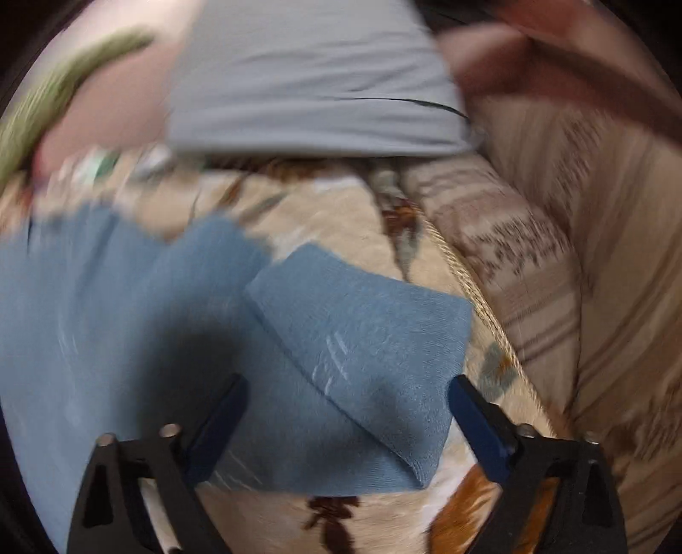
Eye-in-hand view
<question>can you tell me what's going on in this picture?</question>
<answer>an open gripper is over a blue cloth with a folded-over corner, lying on a patterned cream fabric with a grey cushion-like item and striped upholstery nearby.</answer>
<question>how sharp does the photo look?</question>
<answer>a bit blurry, especially toward the edges</answer>
<question>Of point <365, 206> and point <146, 392>, which has the smaller depth?</question>
<answer>point <146, 392></answer>
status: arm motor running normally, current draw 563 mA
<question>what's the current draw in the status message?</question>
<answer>563 mA</answer>
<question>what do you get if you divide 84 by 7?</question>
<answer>84 divided by 7 is 12.</answer>
<question>Depth order question: does point <425, 143> come after point <281, 353> going away from the camera? (Y/N)</question>
<answer>Y</answer>
<question>From where the camera is, is the spot located at <554, 276> the more distant one compared to point <166, 393>? (Y/N)</question>
<answer>Y</answer>
<question>Please determine how far apart point <166, 393> and point <365, 206> are. Round it. Spell it out.</question>
<answer>twenty-five centimetres</answer>
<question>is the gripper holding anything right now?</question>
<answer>no, its jaws are open and empty</answer>
